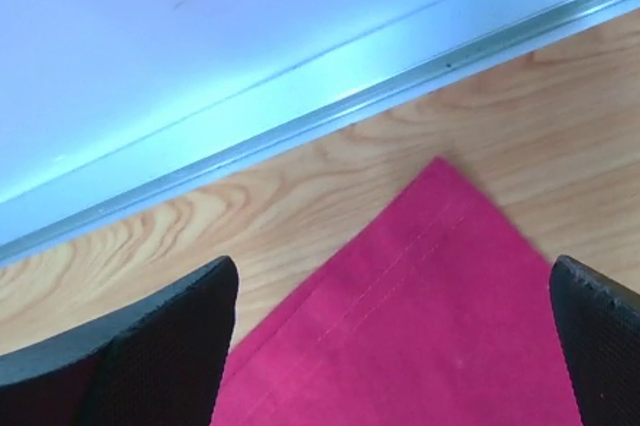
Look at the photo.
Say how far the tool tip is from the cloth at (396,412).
That's about 3.4 inches.
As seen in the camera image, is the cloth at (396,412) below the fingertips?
Yes.
